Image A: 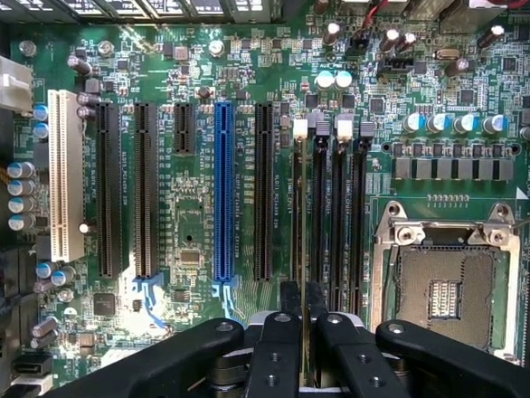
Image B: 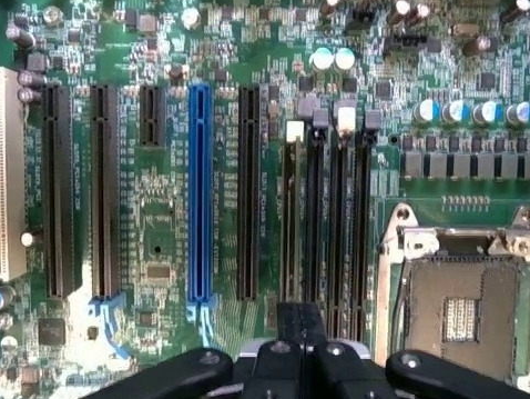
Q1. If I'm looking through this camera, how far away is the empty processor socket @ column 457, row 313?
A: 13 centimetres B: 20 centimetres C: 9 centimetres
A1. B: 20 centimetres

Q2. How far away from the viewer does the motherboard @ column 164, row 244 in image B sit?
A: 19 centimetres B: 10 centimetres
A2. A: 19 centimetres

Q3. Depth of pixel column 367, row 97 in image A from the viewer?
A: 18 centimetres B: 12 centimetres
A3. A: 18 centimetres

